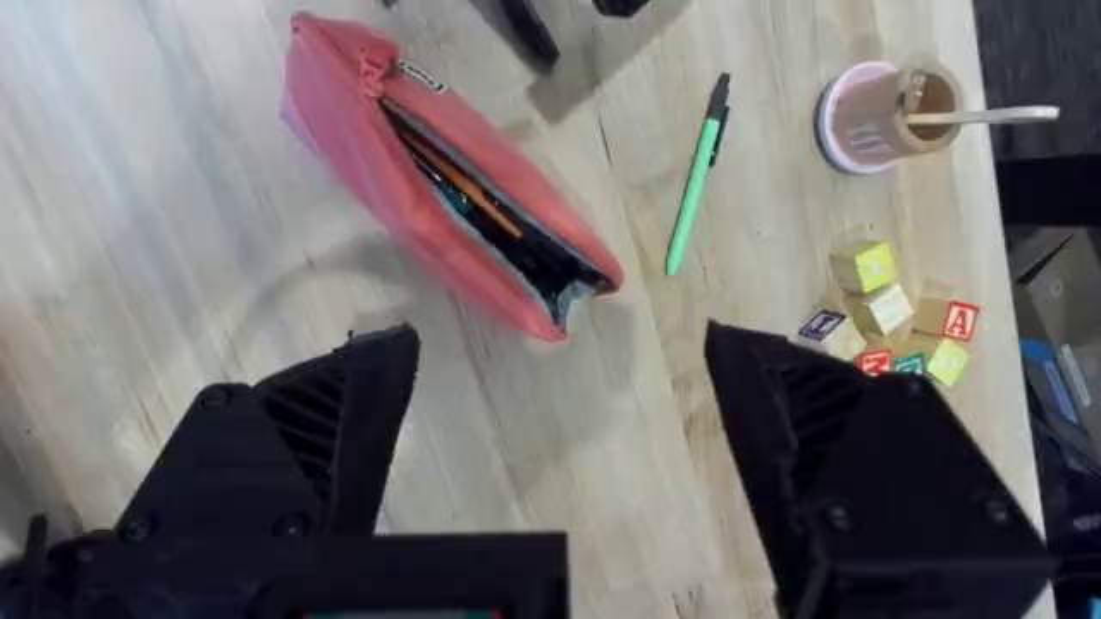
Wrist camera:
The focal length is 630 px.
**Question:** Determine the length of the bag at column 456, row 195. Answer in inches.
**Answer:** Maybe 8.2 inches.

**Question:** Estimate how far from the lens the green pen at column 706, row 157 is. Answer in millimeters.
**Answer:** 445 millimeters.

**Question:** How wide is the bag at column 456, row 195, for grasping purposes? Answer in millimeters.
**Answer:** I'd estimate 83 millimeters.

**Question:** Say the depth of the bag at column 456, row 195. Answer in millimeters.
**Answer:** The camera is 343 millimeters from the bag at column 456, row 195.

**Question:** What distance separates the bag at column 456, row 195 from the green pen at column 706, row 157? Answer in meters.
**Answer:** It comes to 0.194 meters.

